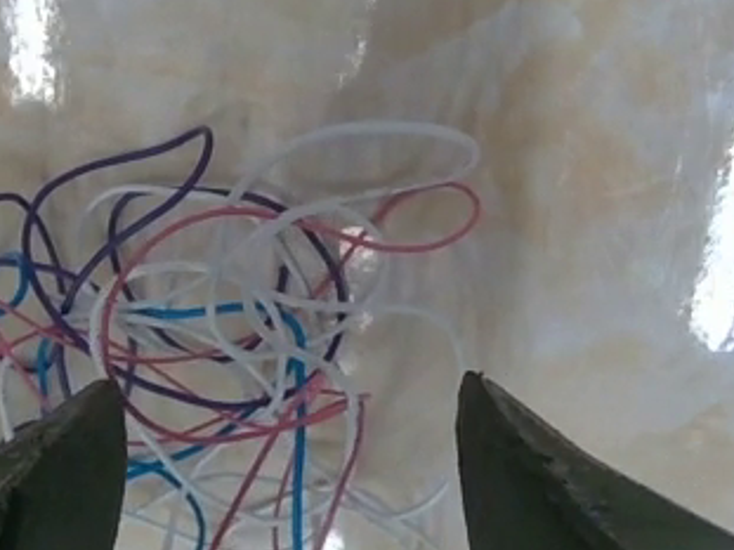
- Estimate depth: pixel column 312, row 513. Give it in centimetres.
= 24.1
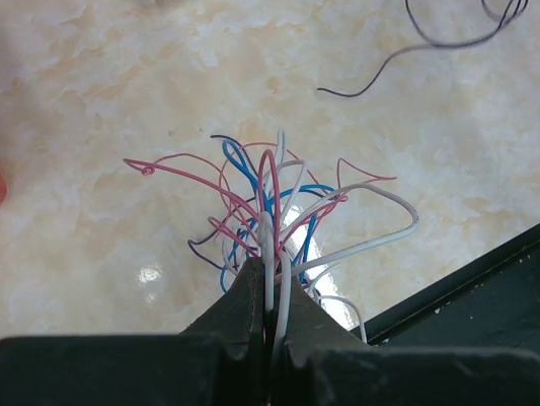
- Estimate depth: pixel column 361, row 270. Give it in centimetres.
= 32.0
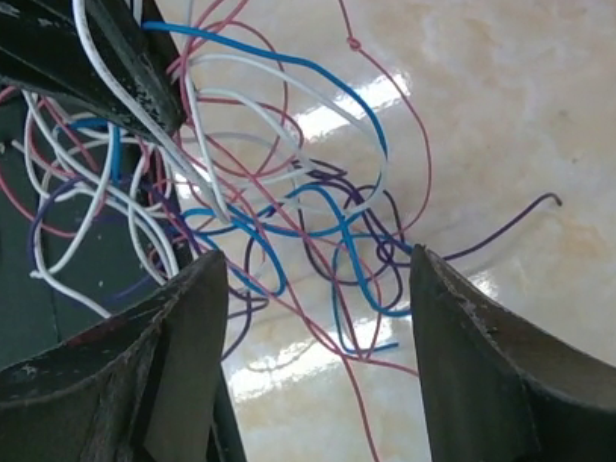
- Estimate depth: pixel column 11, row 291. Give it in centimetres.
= 33.3
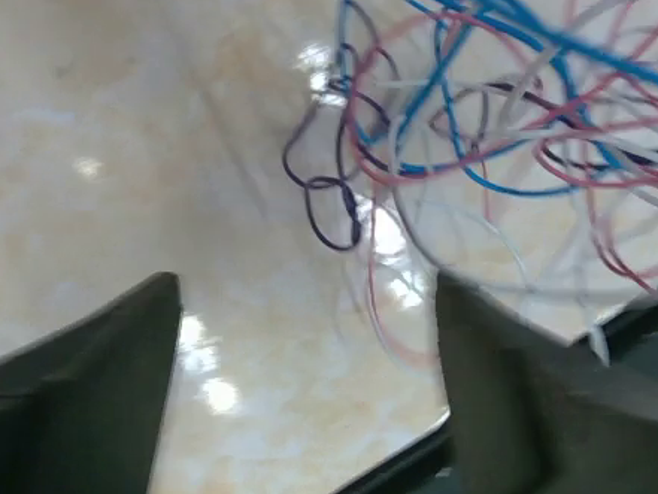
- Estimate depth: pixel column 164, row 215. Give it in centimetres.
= 21.0
